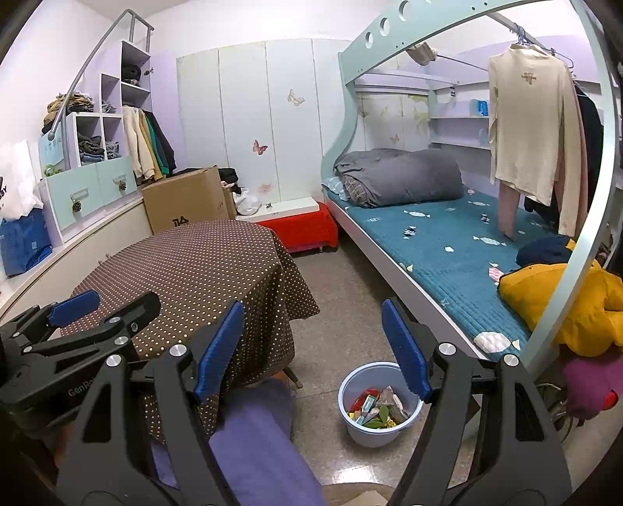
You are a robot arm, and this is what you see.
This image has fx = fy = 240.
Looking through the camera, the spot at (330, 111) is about 1.80m away.
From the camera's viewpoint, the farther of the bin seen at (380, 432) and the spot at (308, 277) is the spot at (308, 277).
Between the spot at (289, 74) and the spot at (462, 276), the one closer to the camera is the spot at (462, 276).
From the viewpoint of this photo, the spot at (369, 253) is 1.19m away.
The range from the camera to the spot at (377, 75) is 1.68m.
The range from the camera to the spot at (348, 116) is 1.82m.
